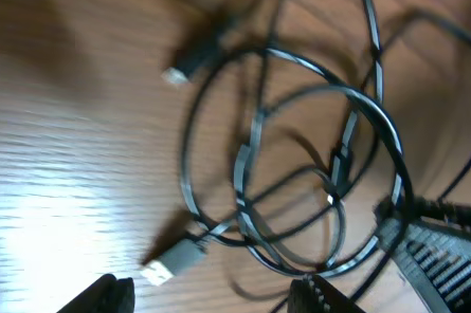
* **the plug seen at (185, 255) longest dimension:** 3cm.
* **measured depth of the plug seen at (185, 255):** 18cm.
